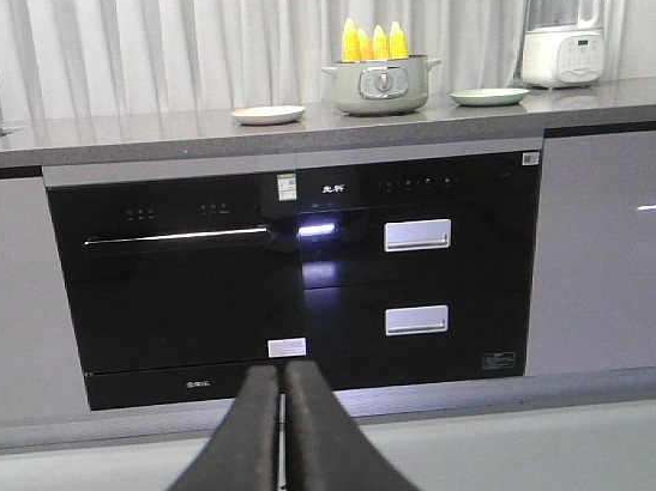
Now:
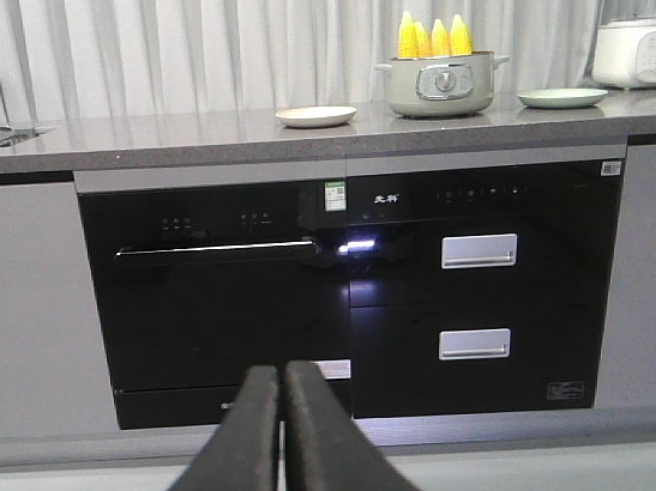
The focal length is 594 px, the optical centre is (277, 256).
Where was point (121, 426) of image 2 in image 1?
[92, 408]
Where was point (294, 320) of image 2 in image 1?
[252, 302]
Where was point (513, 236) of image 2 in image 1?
[447, 221]
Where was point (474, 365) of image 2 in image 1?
[417, 340]
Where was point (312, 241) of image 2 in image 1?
[267, 228]
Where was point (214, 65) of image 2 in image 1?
[173, 68]
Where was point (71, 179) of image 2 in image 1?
[39, 174]
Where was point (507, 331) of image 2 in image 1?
[445, 307]
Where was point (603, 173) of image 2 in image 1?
[524, 162]
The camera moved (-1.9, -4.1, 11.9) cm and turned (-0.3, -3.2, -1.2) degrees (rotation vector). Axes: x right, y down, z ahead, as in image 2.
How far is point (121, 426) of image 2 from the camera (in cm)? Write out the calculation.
Match in image 1: (92, 408)
Lens distortion: small
With the camera's turn undone = (92, 408) rotated by (0.3, 3.2, 1.2) degrees = (125, 399)
Disparity in y = 399 − 426 = -27 px
Pixels from centre = 399 − 256 = 143 px
Depth = (focal length × move down − pixels from centre × move ahead) / disparity = (594 × (-4.1) − 143 × 11.9) / (-27) = (-2435.4 − 1701.7) / (-27) = -4137.1 / (-27) = 153.2 cm
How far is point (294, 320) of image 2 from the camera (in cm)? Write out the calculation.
Match in image 1: (252, 302)
Lens distortion: small
With the camera's turn undone = (252, 302) rotated by (0.3, 3.2, 1.2) degrees = (284, 299)
Disparity in y = 299 − 320 = -21 px
Pixels from centre = 299 − 256 = 43 px
Depth = (focal length × move down − pixels from centre × move ahead) / disparity = (594 × (-4.1) − 43 × 11.9) / (-21) = (-2435.4 − 511.7) / (-21) = -2947.1 / (-21) = 140.3 cm
